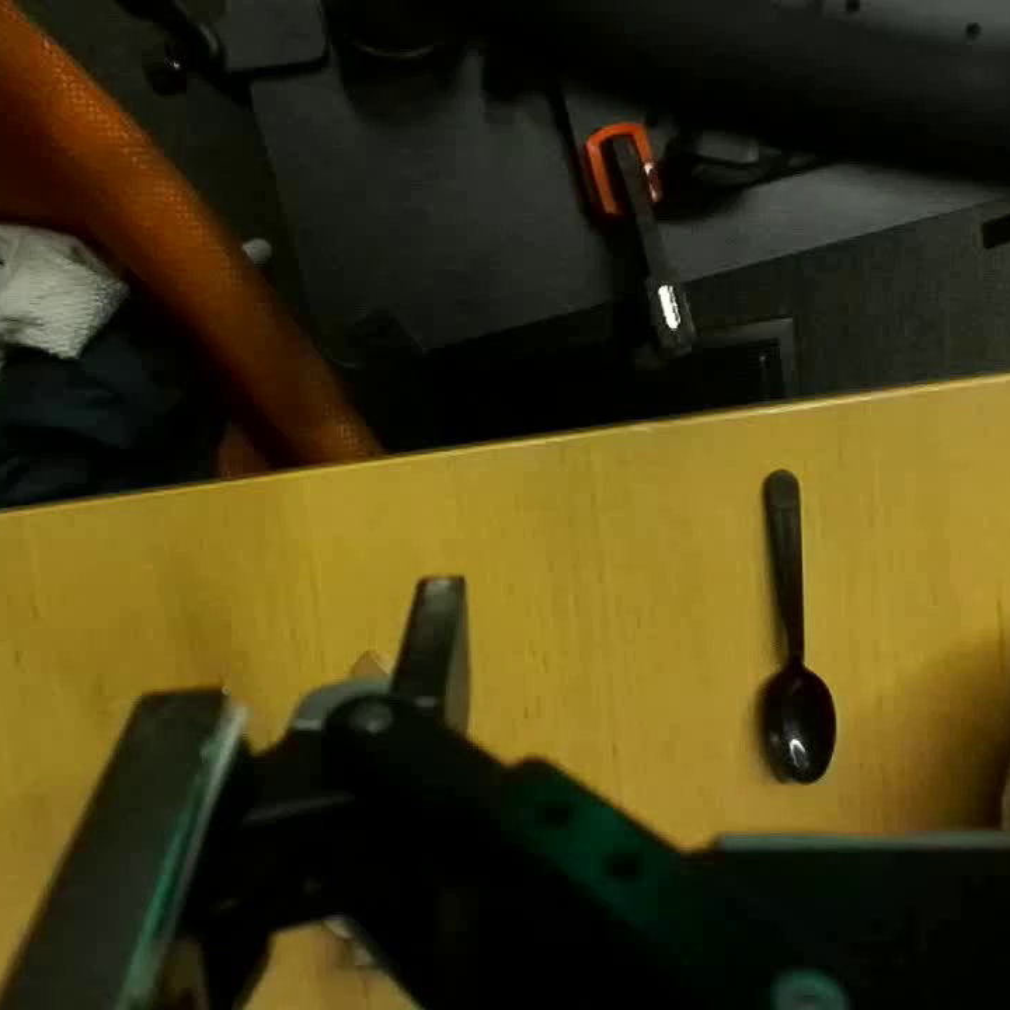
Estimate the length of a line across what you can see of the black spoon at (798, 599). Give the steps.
Physical size: about 15.1 cm
Edges: (798, 486), (798, 782)
Apparent size = 782 - 486 = 296 px
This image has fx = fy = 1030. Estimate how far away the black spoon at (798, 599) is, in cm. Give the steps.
Distance from the camera = focal length * physical size / apparent size = 1030 * 15.1 / 296 = 52.5 cm
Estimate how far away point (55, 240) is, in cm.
75.4
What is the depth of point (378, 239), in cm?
50.0
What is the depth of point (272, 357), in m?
0.581
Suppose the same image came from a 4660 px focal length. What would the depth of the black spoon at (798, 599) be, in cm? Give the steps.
Distance from the camera = focal length * physical size / apparent size = 4660 * 15.1 / 296 = 237.7 cm
